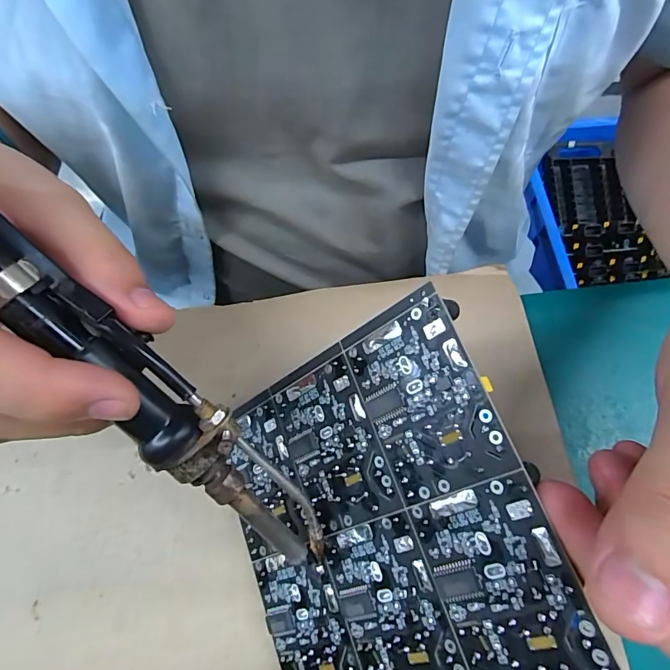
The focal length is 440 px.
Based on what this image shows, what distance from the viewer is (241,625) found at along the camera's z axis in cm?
21.2

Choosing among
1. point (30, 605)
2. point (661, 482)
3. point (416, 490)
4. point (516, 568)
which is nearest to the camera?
point (661, 482)

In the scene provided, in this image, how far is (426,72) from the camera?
198mm

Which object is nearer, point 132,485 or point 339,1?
point 339,1

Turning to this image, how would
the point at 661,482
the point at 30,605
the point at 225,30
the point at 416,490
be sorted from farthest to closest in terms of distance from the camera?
the point at 30,605 → the point at 225,30 → the point at 416,490 → the point at 661,482

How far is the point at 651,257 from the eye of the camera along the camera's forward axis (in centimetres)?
72.4

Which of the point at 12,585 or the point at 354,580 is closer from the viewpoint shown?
the point at 354,580

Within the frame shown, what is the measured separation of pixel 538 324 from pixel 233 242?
19.6 cm

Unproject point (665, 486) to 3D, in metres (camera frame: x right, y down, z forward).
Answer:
(0.076, 0.035, 0.098)

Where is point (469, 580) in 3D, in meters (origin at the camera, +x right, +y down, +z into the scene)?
(0.044, 0.080, 0.143)

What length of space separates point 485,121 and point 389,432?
14.7 centimetres

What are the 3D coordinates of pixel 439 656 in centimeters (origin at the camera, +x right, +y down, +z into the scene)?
(3.6, 11.0, 15.1)

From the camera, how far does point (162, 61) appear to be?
0.20 meters

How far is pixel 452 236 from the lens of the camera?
0.829 ft

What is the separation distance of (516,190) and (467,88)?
89 millimetres

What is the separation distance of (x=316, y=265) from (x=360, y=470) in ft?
0.51

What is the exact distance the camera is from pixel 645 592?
9.6 cm

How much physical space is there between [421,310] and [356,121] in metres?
0.12

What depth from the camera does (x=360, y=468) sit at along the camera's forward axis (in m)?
0.17

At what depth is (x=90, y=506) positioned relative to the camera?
234mm

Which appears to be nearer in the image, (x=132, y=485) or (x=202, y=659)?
(x=202, y=659)

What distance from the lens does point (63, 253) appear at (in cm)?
14.5

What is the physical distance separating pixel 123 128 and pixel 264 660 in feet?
0.85
